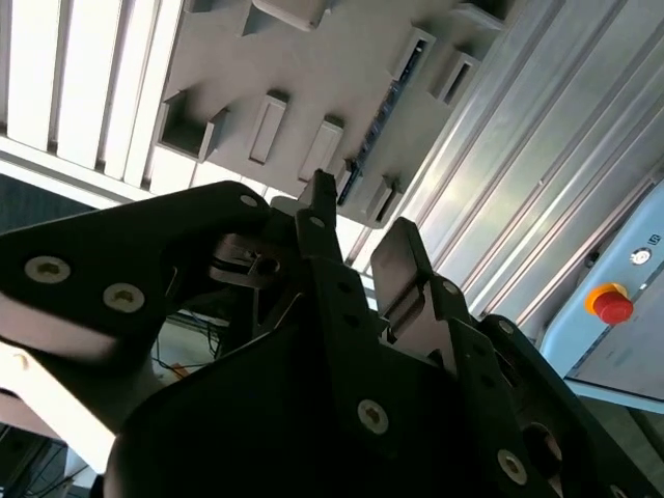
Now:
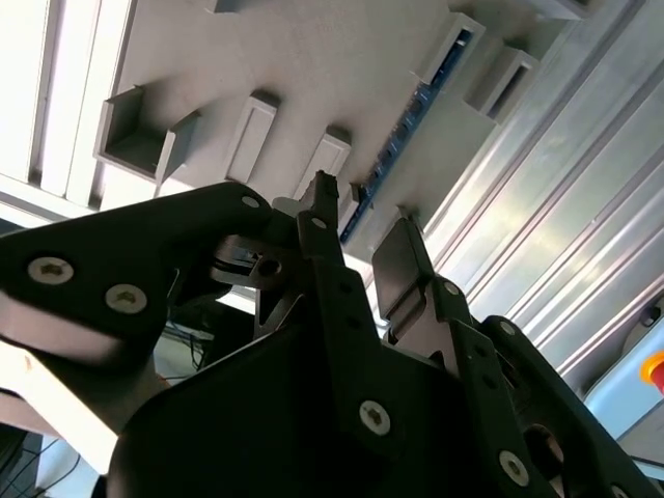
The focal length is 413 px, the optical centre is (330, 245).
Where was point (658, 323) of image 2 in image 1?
[596, 263]
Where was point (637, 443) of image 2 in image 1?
[592, 371]
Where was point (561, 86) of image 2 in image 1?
[502, 78]
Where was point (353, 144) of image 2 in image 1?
[345, 128]
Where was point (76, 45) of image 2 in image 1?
[135, 62]
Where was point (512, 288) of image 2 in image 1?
[479, 242]
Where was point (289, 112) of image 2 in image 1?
[296, 106]
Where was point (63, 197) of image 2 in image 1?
[121, 180]
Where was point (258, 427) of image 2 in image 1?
on the gripper
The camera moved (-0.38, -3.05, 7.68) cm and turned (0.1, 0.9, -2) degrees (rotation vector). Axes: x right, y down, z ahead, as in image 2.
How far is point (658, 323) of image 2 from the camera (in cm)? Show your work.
In image 1: (596, 263)
Lens distortion: small
Without the rotation = (596, 263) rotated by (-0.1, -0.9, 2) degrees = (586, 273)
Disparity in x = 586 - 658 = -72 px
Pixels from centre = 586 - 330 = 256 px
Depth = (focal length * move right - pixels from centre * move ahead) / disparity = (413 * (-0.38) - 256 * 7.68) / (-72) = (-156.94 - 1966.08) / (-72) = -2123.02 / (-72) = 29.5 cm
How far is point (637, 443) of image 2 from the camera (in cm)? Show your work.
In image 1: (592, 371)
Lens distortion: small
Without the rotation = (592, 371) rotated by (-0.1, -0.9, 2) degrees = (579, 379)
Disparity in y = 379 - 443 = -64 px
Pixels from centre = 379 - 245 = 134 px
Depth = (focal length * move down - pixels from centre * move ahead) / disparity = (413 * (-3.05) - 134 * 7.68) / (-64) = (-1259.65 - 1029.12) / (-64) = -2288.77 / (-64) = 35.8 cm
